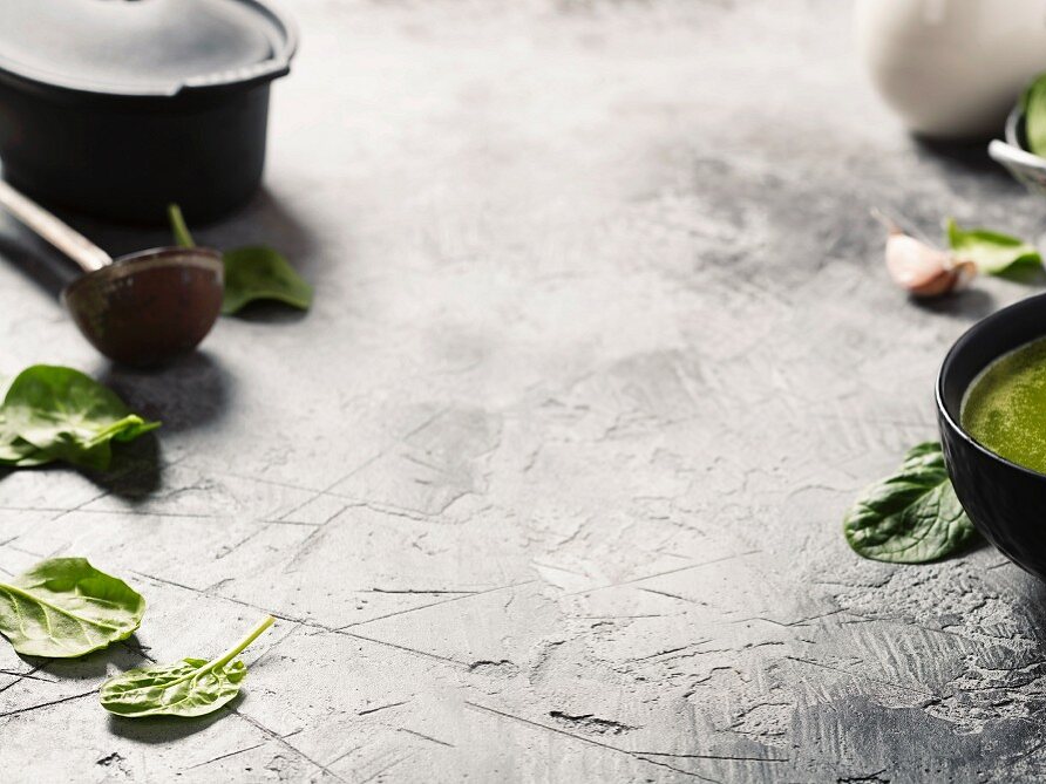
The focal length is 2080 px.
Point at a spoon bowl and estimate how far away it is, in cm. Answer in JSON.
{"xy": [149, 304], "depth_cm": 85.6}
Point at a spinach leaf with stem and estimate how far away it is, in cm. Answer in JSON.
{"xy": [180, 684], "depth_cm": 70.1}
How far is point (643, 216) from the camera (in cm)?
100.3
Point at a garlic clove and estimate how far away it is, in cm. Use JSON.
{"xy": [925, 266], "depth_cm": 91.3}
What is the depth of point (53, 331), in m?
0.901
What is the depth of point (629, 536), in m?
0.775
